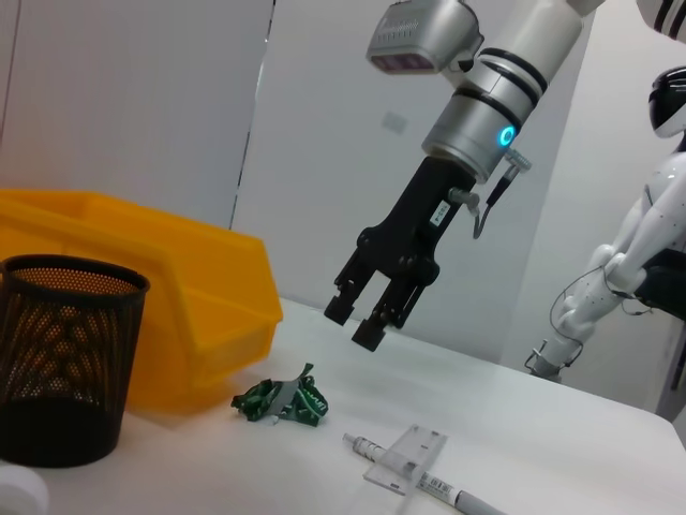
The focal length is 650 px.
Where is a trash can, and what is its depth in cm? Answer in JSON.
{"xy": [70, 310], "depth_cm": 35.4}
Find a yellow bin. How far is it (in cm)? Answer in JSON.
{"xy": [212, 315], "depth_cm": 56.6}
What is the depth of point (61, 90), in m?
0.573
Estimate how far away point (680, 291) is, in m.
1.883
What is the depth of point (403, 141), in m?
0.840
